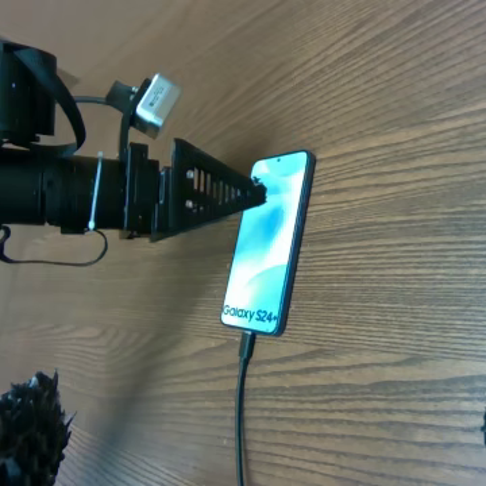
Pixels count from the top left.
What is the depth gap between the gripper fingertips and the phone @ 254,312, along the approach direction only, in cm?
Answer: 23.5cm
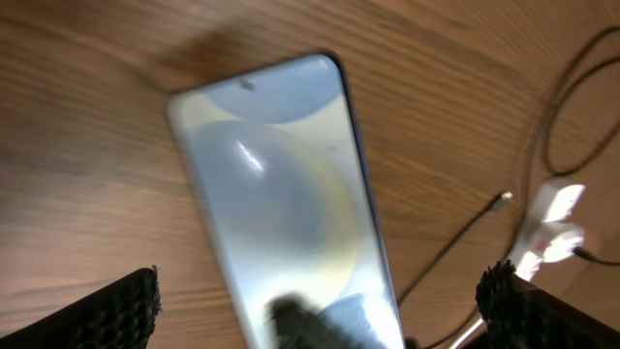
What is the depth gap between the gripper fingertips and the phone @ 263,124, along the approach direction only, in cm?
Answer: 5.2cm
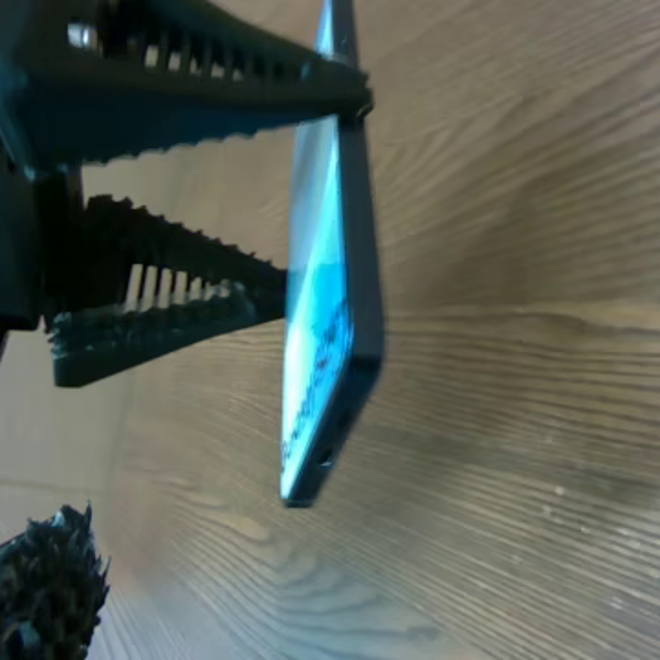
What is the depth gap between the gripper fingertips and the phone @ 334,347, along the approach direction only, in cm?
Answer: 3.2cm
